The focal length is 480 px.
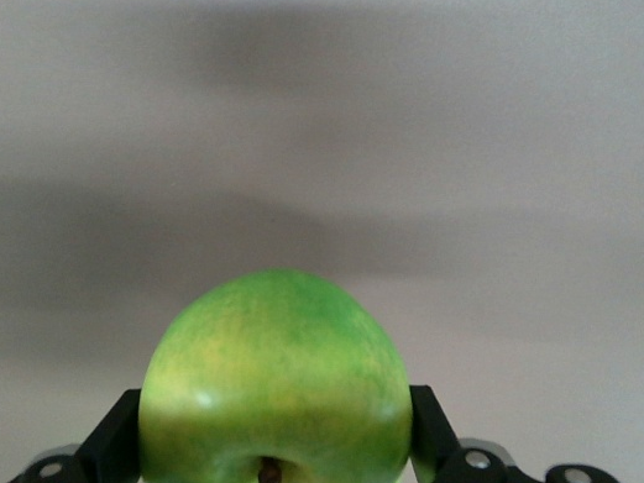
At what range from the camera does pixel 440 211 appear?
0.788 feet

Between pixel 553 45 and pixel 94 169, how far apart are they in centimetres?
21.9

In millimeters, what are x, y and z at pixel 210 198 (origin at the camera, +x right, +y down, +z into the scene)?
(-56, -22, 239)

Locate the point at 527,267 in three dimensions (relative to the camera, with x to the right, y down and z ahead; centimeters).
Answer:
(10.9, 1.4, 25.6)

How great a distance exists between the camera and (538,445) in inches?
12.79

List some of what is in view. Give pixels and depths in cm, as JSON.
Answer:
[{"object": "apple", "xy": [276, 395], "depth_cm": 11.5}]

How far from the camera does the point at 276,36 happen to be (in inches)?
7.91

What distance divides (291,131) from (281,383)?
13.6 cm

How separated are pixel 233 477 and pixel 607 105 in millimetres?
212

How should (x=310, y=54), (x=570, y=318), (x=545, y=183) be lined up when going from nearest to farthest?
(x=310, y=54) < (x=545, y=183) < (x=570, y=318)

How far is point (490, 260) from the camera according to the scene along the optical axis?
25.4 cm

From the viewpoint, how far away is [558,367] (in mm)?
290

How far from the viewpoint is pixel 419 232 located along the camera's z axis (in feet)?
0.809

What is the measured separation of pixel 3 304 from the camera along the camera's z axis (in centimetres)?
27.6

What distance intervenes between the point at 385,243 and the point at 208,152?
100 mm

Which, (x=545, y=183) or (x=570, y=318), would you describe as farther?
(x=570, y=318)

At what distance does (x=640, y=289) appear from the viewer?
0.261 meters

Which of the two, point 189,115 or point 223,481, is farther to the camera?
point 189,115
